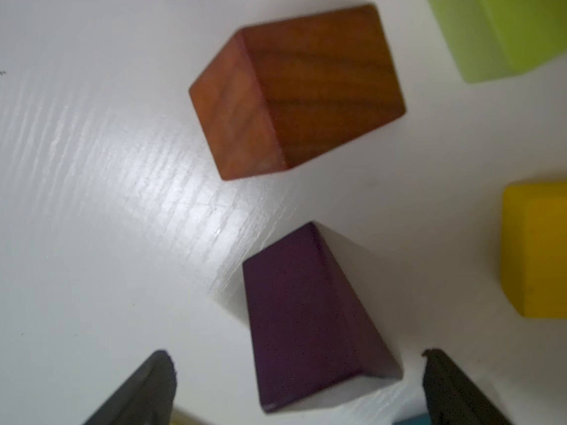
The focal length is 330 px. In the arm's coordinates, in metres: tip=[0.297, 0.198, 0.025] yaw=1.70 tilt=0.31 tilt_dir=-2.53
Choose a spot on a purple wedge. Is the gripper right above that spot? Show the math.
Purple wedge: pixel (308, 318)
Spot straight below the gripper: (294, 371)
Gap right in the image ≈ 0.003 m
Gap up in the image ≈ 0.016 m
Image right, in the arm's axes = (cos(yaw), sin(yaw)) = (cos(1.70), sin(1.70)) = (-0.129, 0.992)
Image up, in the arm's axes = (-sin(yaw), cos(yaw)) = (-0.992, -0.129)
Move = gap right × image right + gap up × image up = 0.003 × (-0.129, 0.992) + 0.016 × (-0.992, -0.129) = (-0.016, 0.001) m
New position = tip + move = (0.297, 0.198) + (-0.016, 0.001) = (0.281, 0.199) m
Distance to move = √((-0.016)² + 0.001²) = 0.016 m
Lined up (within 0.02 m)? 0.016 < 0.02, so yes
